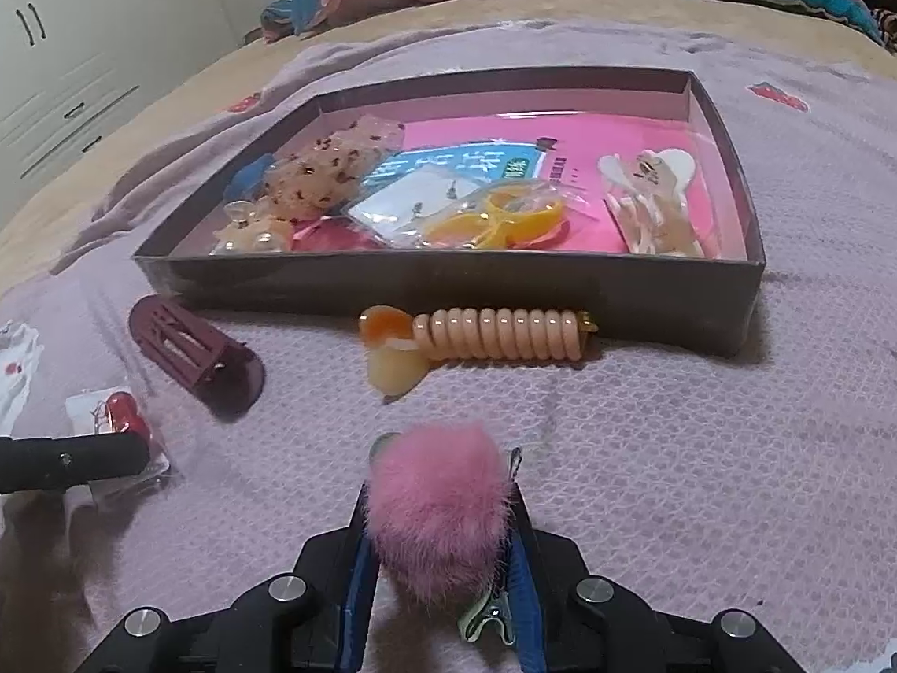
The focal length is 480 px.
The span of the pink pompom at pixel <437, 512> from edge to edge is one inch.
The pink pompom at pixel <437, 512> sits four inches from the camera.
Seen from the camera, the lilac bedspread at pixel <769, 456> lies at a depth of five inches.
The 3D distance between the pink pompom at pixel <437, 512> and the lilac bedspread at pixel <769, 456> comes to four inches.
